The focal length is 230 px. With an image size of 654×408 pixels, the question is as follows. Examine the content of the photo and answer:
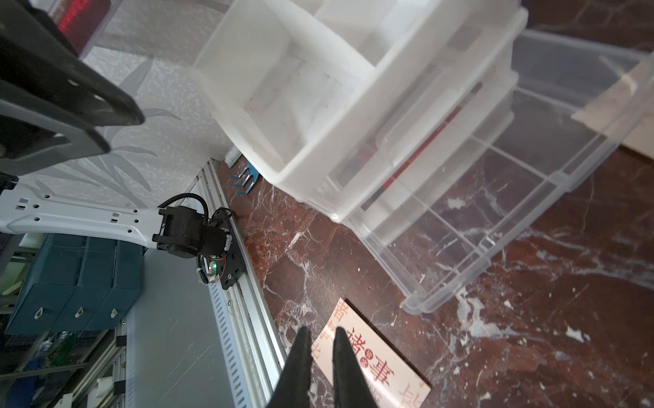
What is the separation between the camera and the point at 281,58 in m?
0.259

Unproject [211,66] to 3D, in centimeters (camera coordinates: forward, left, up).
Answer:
(24.2, 11.4, 13.7)

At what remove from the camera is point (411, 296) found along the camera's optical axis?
11.78 inches

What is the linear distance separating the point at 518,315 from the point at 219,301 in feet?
1.661

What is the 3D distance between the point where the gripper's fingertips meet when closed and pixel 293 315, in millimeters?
324

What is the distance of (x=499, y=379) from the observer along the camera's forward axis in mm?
233

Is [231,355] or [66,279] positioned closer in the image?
[231,355]

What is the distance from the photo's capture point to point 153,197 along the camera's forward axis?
0.736 m

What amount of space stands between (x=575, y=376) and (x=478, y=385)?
0.079 metres

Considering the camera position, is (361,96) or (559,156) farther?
(559,156)

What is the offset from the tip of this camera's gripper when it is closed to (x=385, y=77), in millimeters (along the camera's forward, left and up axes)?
(59, -43, 131)

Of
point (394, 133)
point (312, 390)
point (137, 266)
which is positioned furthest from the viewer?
point (137, 266)

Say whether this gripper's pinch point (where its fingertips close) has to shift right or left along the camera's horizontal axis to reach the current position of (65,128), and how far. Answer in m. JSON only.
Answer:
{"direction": "left", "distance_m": 0.120}

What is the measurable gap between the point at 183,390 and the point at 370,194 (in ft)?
1.852

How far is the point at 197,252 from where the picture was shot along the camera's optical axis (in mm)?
474

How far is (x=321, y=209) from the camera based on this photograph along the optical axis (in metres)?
0.220

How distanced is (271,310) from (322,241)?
0.152 metres

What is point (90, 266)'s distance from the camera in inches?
25.40

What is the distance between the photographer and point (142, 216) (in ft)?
1.362

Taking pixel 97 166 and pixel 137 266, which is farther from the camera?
pixel 137 266

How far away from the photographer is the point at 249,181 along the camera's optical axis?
0.580 metres

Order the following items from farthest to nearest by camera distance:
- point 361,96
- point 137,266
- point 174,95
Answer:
point 137,266, point 174,95, point 361,96

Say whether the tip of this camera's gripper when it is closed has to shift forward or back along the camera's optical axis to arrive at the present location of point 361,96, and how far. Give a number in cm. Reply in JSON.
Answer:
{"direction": "forward", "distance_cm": 5.8}

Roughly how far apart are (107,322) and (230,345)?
0.554m

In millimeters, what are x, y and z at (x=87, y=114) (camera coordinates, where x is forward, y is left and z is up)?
(137, 139, 51)

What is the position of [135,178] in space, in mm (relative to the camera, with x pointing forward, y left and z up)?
(677, 541, 74)

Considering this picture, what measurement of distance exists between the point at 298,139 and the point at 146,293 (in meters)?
0.778
